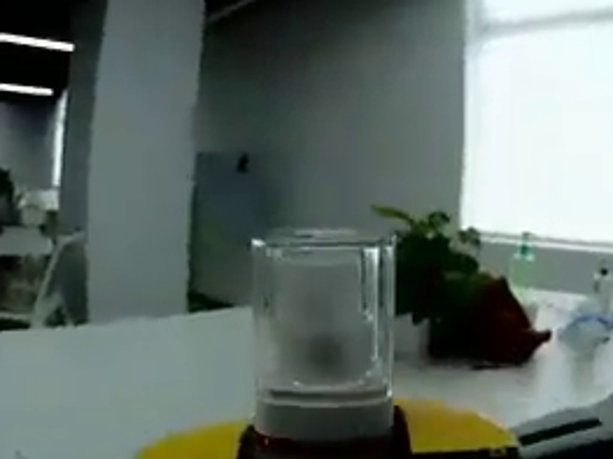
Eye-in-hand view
- Estimate how far from the lens point x=336, y=362 is.
- The distance between the camera and point x=336, y=362 comes out to 0.09 metres.
- Looking at this photo, what's the depth of point x=525, y=52?
- In camera coordinates, point x=525, y=52 has a depth of 2.33 metres.
- what is distance of point x=259, y=82 to the camera
- The distance between the lens and point x=259, y=82 is 3.70 metres.
- Need the closer of point x=127, y=203 and point x=199, y=273 to the camera.
- Point x=127, y=203 and point x=199, y=273 differ in depth, and the closer of them is point x=127, y=203.
